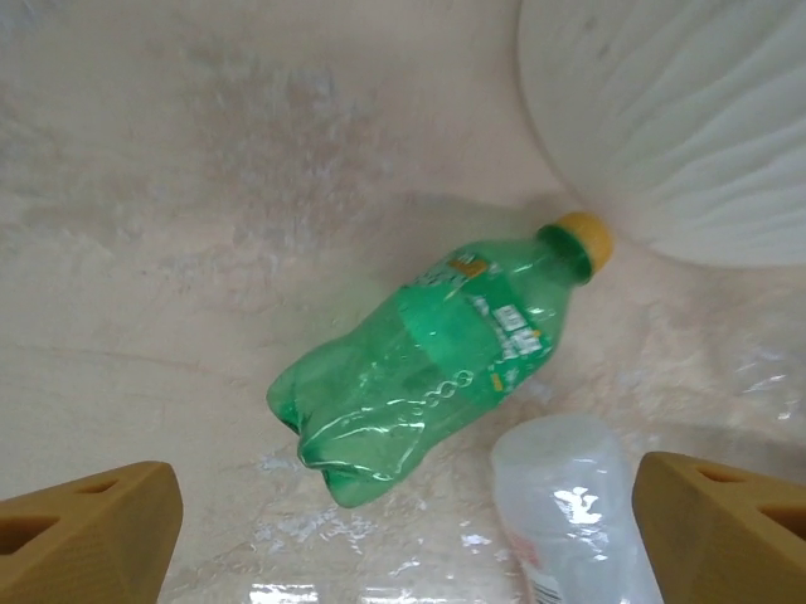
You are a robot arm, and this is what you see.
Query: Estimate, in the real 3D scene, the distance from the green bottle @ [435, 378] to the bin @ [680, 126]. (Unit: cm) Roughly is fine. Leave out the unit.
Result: 12
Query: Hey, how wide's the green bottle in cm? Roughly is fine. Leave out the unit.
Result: 6
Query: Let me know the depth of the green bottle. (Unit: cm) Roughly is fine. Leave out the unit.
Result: 18
